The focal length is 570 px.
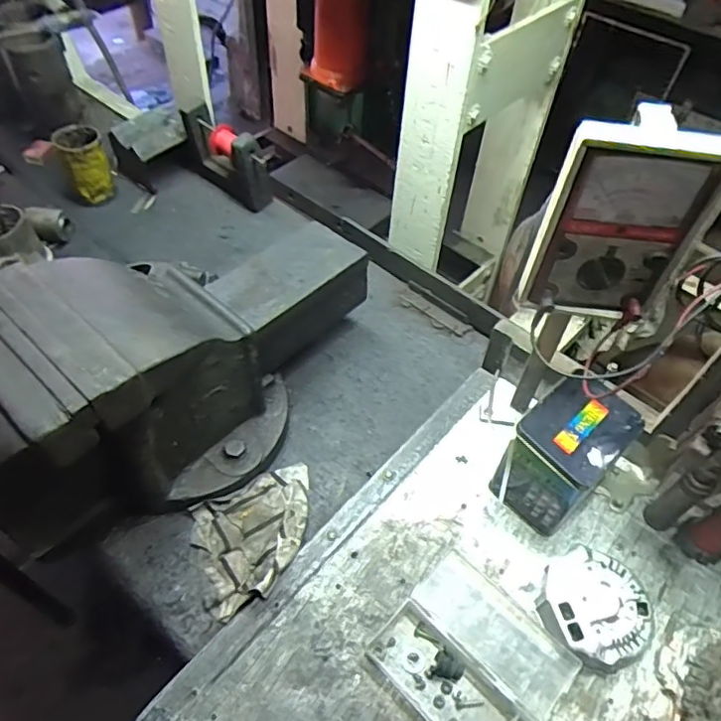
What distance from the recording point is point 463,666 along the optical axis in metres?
0.565

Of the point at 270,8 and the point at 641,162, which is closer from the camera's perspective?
the point at 641,162

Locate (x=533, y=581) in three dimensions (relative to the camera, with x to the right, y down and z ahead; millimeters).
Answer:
(190, 242, 628)

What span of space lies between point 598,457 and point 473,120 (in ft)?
1.757

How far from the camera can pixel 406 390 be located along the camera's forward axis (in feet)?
2.726

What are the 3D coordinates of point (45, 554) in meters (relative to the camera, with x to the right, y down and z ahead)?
(-0.339, 0.209, 0.615)

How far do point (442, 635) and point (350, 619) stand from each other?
96 mm

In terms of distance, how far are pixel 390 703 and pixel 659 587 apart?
318 mm

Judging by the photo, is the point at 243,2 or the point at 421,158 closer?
the point at 421,158

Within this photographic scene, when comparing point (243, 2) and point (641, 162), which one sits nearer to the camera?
point (641, 162)

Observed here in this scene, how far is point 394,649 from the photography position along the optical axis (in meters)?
0.580

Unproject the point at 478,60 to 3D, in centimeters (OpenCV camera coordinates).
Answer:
(15.9, -40.5, 77.3)

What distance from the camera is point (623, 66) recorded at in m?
2.213

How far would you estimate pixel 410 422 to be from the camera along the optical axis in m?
0.800

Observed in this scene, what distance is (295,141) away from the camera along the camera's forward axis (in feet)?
5.099

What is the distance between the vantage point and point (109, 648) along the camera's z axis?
51.07 inches

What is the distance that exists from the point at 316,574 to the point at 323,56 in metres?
0.921

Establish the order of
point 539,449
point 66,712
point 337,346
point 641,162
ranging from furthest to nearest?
1. point 66,712
2. point 337,346
3. point 539,449
4. point 641,162

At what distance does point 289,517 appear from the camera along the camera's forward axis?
672mm

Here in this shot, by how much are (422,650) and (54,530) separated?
15.85 inches

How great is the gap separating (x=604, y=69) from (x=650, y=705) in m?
2.312

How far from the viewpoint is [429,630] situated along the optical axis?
59.2cm

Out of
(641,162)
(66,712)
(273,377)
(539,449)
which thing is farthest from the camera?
(66,712)
